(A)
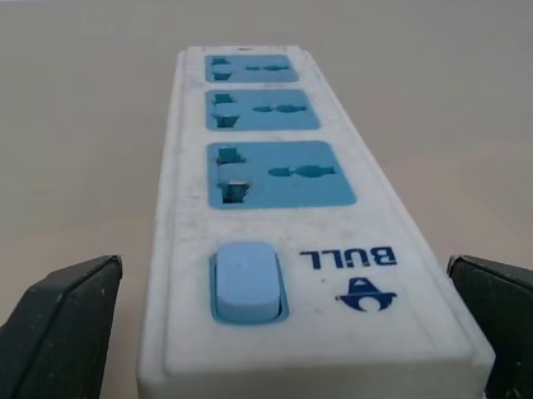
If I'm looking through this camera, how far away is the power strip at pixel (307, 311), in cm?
8.1 cm

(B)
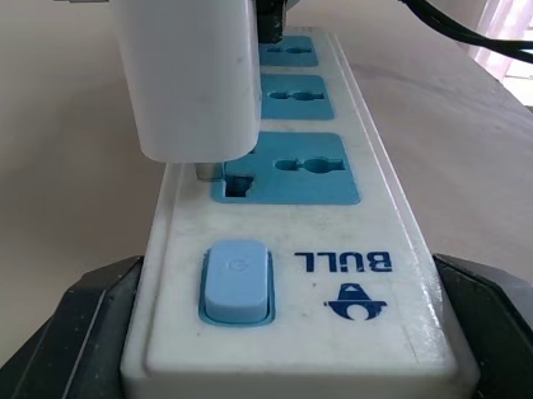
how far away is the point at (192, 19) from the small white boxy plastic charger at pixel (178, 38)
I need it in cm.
0.4 cm

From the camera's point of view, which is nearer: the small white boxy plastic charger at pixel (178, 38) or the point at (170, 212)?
The small white boxy plastic charger at pixel (178, 38)

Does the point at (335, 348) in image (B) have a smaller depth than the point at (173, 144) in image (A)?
Yes

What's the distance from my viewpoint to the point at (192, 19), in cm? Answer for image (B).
7.8 cm

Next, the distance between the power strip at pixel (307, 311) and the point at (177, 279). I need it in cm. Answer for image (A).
2.3 cm

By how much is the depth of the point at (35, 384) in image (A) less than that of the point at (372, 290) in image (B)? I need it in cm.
3.1 cm

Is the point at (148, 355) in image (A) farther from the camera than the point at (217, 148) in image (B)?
No

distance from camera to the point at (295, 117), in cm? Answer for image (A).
14.8 cm

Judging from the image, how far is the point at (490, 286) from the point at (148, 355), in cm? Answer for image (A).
6.1 cm

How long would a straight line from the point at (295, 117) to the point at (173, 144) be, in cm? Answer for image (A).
3.8 cm

